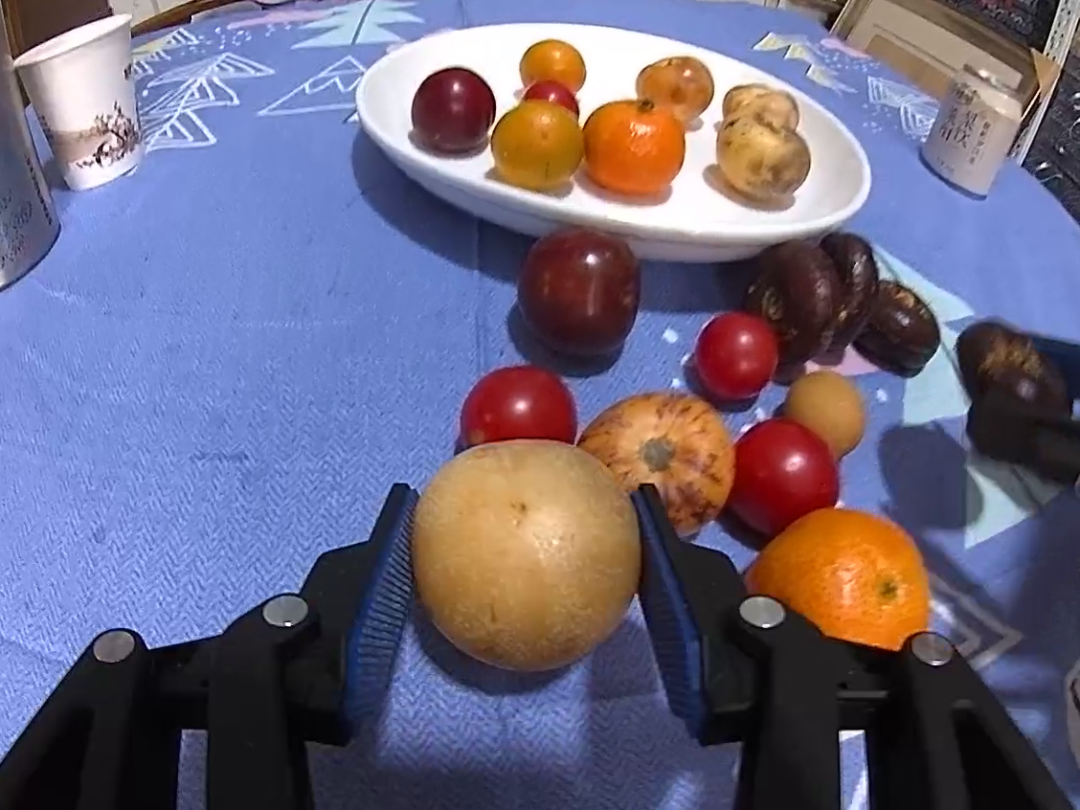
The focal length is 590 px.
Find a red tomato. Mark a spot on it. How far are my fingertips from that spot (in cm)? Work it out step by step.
Where the fingertips would meet: at (520, 508), depth ≈ 13.1 cm
Red tomato: at (522, 400), depth ≈ 14.5 cm
Forward = object depth - fingertip depth = 14.5 - 13.1 = 1.4 cm
Right of the fingertips ≈ 0.0 cm
Down from the fingertips ≈ -2.4 cm
Total distance = √(forward² + right² + down²) = √(1.4² + 0.0² + (-2.4)²) = 2.8 cm
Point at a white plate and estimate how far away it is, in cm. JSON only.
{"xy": [842, 171], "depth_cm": 25.1}
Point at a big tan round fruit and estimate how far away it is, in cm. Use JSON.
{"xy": [528, 547], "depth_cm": 9.4}
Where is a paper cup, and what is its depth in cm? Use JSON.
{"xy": [76, 76], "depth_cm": 20.6}
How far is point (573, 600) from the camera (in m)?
0.093
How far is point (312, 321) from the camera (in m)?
0.194
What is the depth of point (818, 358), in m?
0.201
